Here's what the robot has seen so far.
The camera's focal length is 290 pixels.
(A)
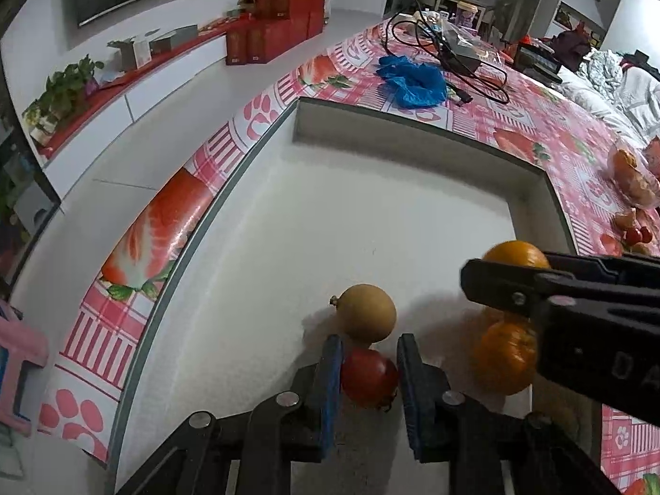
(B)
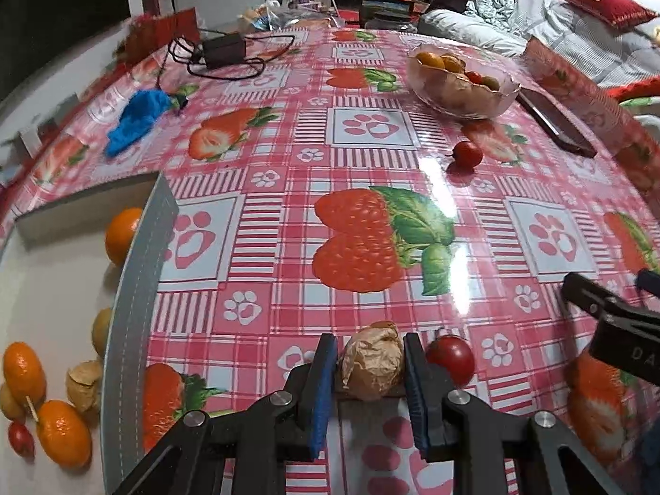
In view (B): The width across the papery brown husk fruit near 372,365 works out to 2.3 cm.
